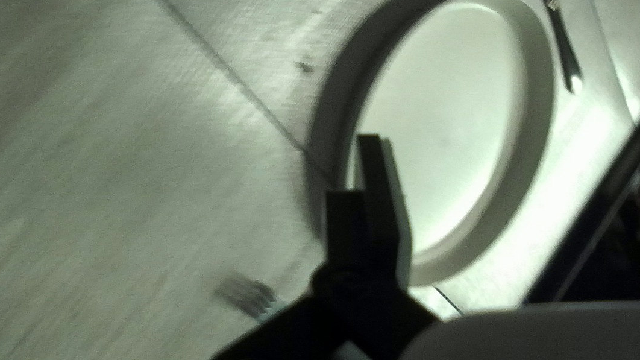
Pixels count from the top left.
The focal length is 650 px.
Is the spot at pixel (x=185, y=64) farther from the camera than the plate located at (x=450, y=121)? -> no
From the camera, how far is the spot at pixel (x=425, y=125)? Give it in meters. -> roughly 0.531 meters
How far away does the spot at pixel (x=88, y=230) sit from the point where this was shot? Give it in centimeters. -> roughly 37.1 centimeters
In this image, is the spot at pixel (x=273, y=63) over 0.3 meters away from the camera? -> yes
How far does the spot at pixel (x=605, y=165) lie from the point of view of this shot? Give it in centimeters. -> roughly 76.1 centimeters
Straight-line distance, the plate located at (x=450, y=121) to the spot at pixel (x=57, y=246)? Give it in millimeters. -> roughly 330 millimeters
